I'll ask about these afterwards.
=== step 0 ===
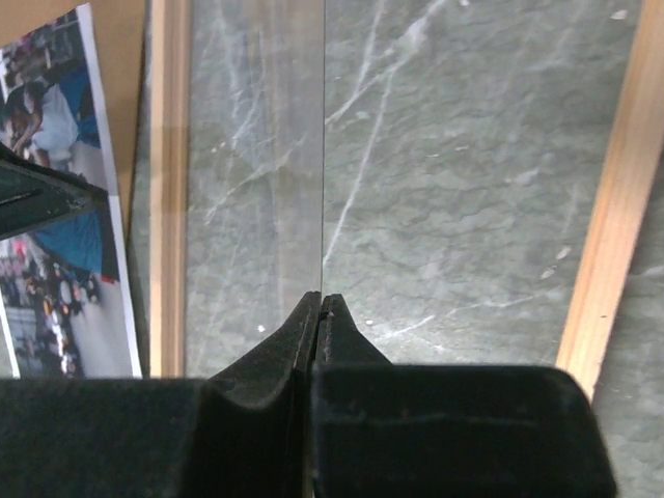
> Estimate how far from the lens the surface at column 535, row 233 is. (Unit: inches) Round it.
10 inches
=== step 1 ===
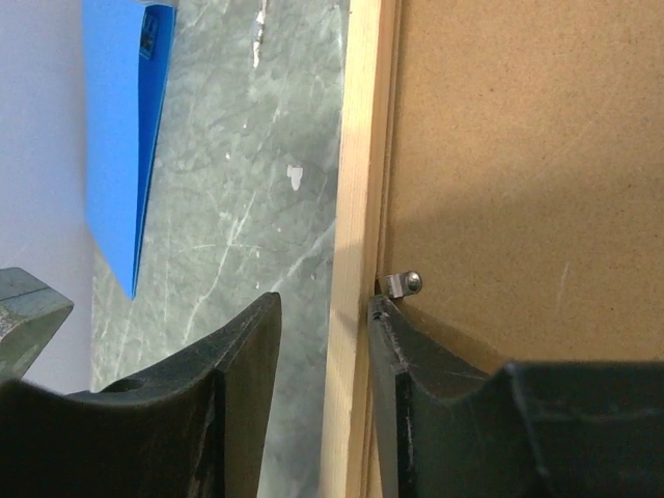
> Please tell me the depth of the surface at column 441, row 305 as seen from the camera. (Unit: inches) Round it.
6 inches
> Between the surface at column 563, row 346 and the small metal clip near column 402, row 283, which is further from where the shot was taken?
the small metal clip near column 402, row 283
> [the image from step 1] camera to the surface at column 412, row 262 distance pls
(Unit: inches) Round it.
6 inches
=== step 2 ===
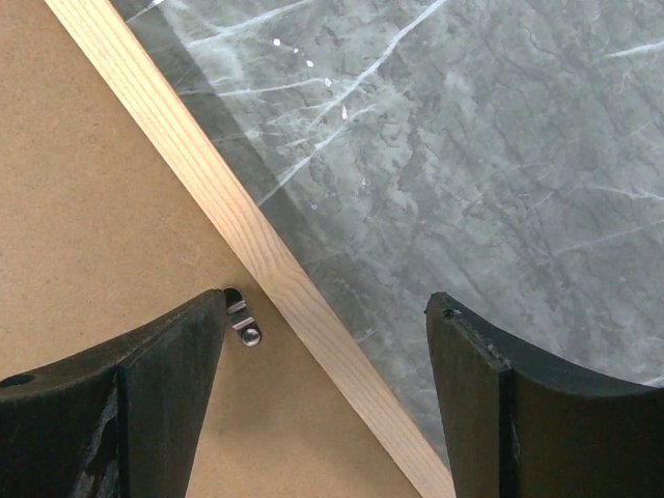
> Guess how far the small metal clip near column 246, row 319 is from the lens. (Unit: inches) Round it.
6 inches
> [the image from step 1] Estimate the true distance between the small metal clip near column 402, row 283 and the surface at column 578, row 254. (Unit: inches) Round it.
2 inches
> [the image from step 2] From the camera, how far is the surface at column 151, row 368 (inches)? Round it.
4 inches
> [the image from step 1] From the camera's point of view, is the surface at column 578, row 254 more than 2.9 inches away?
yes
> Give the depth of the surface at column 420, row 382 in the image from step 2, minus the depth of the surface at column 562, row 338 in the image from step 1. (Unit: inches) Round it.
3 inches
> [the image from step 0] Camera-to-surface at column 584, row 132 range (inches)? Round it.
9 inches
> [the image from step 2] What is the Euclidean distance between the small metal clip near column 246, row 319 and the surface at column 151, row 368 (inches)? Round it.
3 inches
